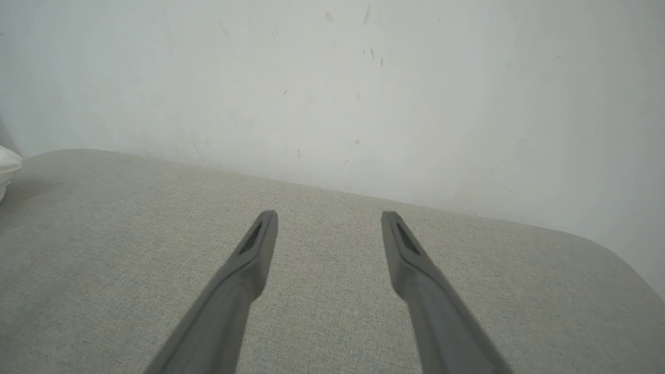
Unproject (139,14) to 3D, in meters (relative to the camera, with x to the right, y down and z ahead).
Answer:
(-0.389, -0.348, 0.545)

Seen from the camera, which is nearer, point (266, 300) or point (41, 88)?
point (266, 300)

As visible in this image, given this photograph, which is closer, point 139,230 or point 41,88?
point 139,230

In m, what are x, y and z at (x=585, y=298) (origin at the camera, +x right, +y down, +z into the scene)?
(0.282, 0.124, 0.280)

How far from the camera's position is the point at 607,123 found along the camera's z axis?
0.43 metres

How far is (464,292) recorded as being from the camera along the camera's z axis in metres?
0.28

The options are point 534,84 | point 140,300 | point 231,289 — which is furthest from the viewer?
point 534,84

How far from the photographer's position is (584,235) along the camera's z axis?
1.716ft

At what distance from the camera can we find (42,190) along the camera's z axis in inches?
15.05

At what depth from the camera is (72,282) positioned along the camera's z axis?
24.7 centimetres

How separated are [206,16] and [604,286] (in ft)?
2.45

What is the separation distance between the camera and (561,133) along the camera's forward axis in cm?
45.6

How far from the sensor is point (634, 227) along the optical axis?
491mm

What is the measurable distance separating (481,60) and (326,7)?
0.27 meters

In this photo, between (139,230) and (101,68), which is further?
(101,68)

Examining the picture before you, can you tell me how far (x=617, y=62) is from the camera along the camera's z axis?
389 millimetres

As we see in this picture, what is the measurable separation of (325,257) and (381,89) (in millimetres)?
337

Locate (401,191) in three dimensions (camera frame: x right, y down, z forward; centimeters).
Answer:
(15.0, 1.0, 58.8)

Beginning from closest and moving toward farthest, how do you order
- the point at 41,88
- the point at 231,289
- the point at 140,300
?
the point at 231,289 < the point at 140,300 < the point at 41,88

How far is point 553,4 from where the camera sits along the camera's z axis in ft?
1.25

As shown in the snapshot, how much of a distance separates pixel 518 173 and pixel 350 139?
32.7cm

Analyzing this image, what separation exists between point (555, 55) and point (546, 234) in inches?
10.76

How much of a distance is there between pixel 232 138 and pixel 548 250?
628 mm
